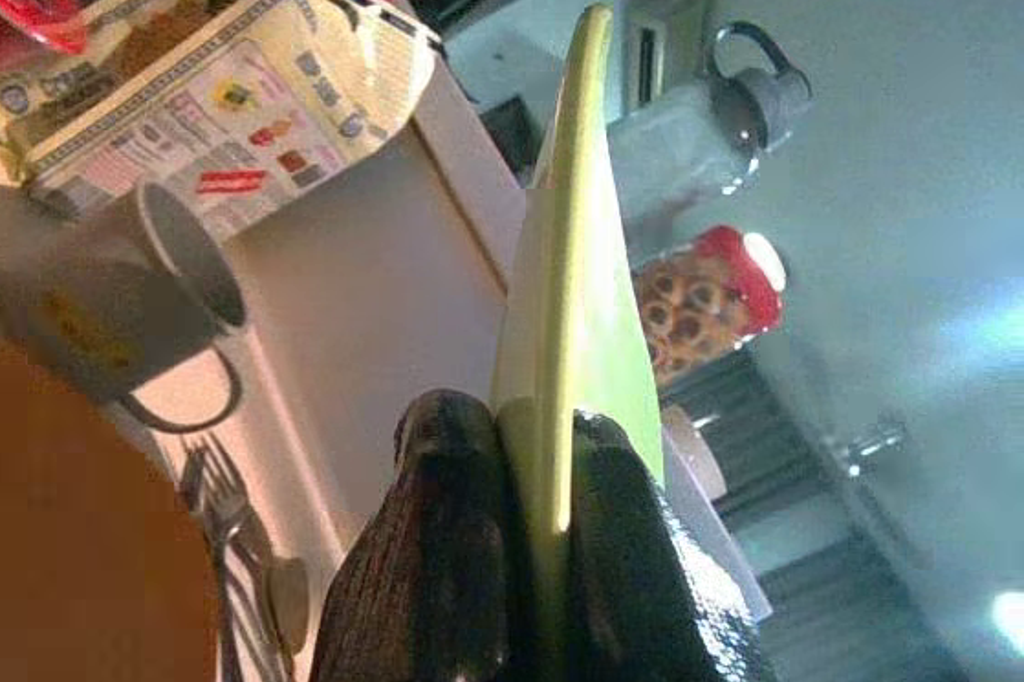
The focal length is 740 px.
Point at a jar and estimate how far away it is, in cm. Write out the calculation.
Pixel: (695, 301)
Edges: (679, 248), (734, 350)
Size in pixels = sqrt((734 - 679)^2 + (350 - 248)^2) = 116 px
Actual size: about 9.5 cm
Distance from the camera = focal length * actual size / size in pixels = 740 * 9.5 / 116 = 60.6 cm
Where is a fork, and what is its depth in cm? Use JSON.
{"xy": [217, 514], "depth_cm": 38.9}
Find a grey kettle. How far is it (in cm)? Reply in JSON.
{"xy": [740, 101], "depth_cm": 59.3}
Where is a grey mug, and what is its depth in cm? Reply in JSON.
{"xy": [127, 319], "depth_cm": 31.6}
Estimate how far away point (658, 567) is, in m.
0.06
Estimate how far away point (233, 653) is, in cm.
34.3
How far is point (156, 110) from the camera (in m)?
0.37
